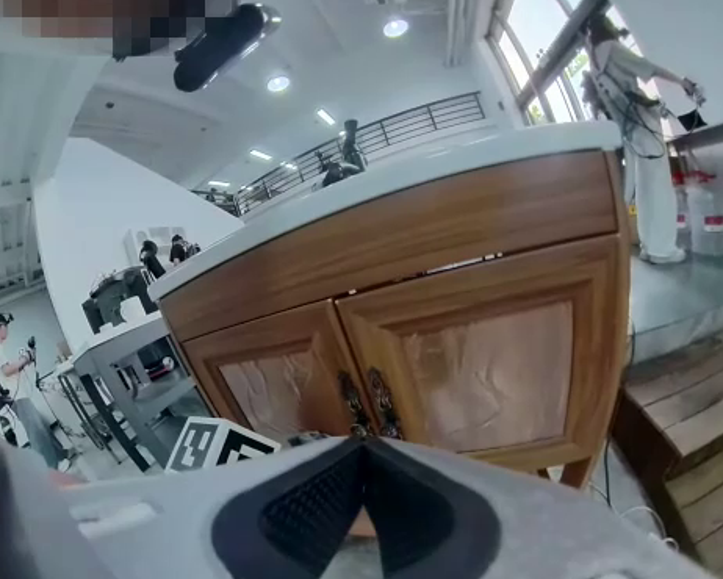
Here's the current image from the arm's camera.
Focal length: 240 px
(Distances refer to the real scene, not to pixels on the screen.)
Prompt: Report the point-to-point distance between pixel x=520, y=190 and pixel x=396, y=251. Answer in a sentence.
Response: Going straight from pixel x=520, y=190 to pixel x=396, y=251 covers 11.9 cm.

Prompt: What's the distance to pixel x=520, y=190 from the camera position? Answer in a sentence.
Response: In camera coordinates, pixel x=520, y=190 has a depth of 17.1 cm.

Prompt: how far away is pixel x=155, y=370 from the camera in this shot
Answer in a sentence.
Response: The camera sees pixel x=155, y=370 at a depth of 166.8 cm.

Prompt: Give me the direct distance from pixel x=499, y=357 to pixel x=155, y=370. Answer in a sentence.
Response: The Euclidean distance from pixel x=499, y=357 to pixel x=155, y=370 measures 256.7 cm.

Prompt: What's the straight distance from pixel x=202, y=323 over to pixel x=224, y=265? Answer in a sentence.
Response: A string stretched from pixel x=202, y=323 to pixel x=224, y=265 would measure 9.9 cm.

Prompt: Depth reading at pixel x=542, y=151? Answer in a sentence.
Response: The z-distance from the camera to pixel x=542, y=151 is 15.9 cm.

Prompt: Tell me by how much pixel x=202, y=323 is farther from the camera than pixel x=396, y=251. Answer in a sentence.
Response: The front-to-back separation from pixel x=396, y=251 back to pixel x=202, y=323 is 8.1 cm.

